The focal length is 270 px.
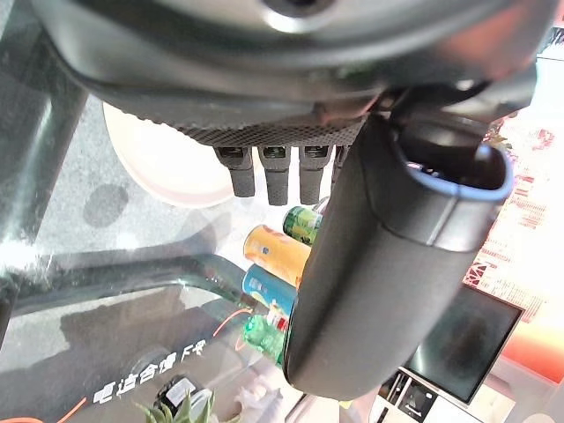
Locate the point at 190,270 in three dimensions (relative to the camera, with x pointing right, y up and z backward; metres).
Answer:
(-0.145, -0.066, -0.371)

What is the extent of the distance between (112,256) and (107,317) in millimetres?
79

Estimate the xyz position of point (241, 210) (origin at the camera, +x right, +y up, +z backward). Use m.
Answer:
(-0.079, 0.020, -0.401)

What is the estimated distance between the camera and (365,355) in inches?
2.92

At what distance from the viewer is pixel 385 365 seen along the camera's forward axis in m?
0.08

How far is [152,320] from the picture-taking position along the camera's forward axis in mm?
354

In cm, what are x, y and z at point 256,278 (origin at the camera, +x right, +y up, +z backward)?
(-5.8, -8.6, -41.1)

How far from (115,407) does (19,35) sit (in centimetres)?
42.4

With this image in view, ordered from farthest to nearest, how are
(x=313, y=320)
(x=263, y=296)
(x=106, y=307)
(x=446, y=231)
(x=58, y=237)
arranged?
(x=263, y=296) > (x=106, y=307) > (x=58, y=237) > (x=313, y=320) > (x=446, y=231)

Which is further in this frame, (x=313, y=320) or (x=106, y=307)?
(x=106, y=307)

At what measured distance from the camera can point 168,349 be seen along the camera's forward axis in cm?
40.2

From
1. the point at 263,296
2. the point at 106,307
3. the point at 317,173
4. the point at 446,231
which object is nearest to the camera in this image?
the point at 446,231

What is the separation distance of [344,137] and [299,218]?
0.39 metres

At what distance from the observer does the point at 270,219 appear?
1.541 feet

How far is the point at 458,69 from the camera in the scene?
0.04m

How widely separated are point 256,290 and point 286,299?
2.06 inches

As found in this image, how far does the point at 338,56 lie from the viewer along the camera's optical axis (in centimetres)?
4.4

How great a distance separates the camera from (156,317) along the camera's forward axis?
356 millimetres

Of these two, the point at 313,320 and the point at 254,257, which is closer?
the point at 313,320

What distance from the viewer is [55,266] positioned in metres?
0.23

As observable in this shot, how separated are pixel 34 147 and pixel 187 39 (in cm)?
21.4

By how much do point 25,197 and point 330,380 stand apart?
240 mm
